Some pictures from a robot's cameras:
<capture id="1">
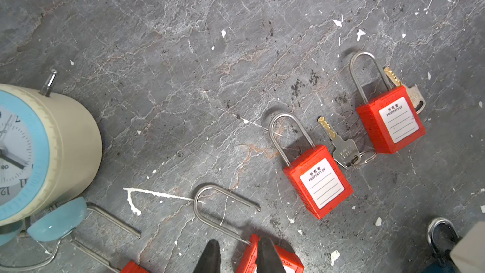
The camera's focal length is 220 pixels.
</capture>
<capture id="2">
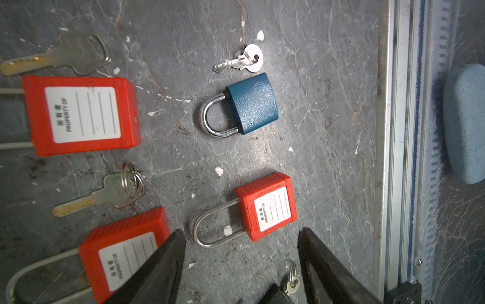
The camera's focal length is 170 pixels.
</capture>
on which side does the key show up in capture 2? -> left
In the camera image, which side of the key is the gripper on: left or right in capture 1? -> left
